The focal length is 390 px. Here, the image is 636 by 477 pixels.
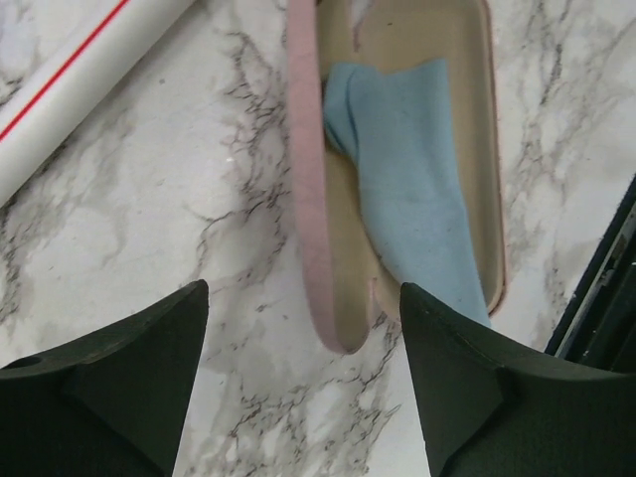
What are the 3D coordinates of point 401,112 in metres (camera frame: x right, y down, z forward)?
(0.037, -0.061, 0.180)

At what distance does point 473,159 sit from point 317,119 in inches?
4.19

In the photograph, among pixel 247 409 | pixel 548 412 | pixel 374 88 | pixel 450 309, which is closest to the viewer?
pixel 548 412

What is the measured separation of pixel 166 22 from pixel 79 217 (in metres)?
0.11

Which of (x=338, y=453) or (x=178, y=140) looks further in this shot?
(x=338, y=453)

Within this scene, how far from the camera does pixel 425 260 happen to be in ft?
0.58

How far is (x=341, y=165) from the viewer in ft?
0.61

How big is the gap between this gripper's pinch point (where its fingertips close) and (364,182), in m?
0.06

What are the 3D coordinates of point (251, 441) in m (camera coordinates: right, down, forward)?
(-0.043, 0.122, 0.239)

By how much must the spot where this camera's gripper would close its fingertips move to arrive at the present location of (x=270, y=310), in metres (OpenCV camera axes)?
(-0.022, 0.019, 0.072)

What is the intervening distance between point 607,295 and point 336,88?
0.20m

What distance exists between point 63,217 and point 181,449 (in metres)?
0.15

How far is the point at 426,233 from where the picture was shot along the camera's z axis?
179 mm

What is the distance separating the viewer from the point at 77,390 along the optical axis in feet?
0.23

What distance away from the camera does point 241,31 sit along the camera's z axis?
19.1 cm

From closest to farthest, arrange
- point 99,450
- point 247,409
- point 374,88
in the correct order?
point 99,450 < point 374,88 < point 247,409

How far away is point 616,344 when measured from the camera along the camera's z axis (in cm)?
23.2

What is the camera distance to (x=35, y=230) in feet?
0.68

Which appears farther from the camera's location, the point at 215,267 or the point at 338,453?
the point at 338,453

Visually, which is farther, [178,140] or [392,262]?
[178,140]

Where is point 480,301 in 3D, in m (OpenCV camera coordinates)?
(0.074, 0.027, 0.179)

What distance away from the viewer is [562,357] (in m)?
0.24

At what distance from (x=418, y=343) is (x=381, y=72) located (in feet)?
0.45

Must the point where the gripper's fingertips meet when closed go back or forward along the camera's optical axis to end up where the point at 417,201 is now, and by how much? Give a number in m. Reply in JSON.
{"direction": "forward", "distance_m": 0.030}

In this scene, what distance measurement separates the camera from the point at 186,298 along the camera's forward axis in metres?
0.12

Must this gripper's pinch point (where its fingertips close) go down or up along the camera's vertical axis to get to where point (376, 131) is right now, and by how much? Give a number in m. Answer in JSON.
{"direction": "up", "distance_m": 0.069}

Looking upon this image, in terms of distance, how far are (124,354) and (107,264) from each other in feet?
0.48
